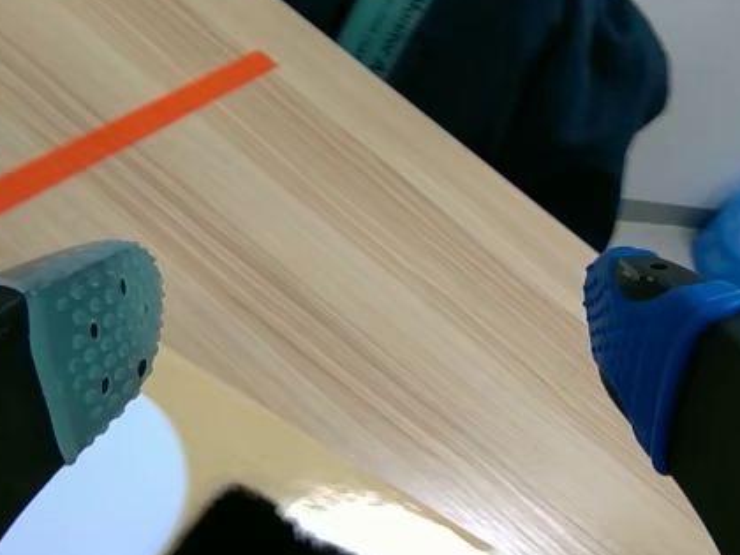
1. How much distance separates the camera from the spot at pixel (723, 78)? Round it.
Approx. 133 cm
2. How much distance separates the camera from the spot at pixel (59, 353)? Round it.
Approx. 11 cm
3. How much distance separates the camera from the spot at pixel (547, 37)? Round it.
Approx. 53 cm
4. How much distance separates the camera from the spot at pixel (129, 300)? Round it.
Approx. 12 cm
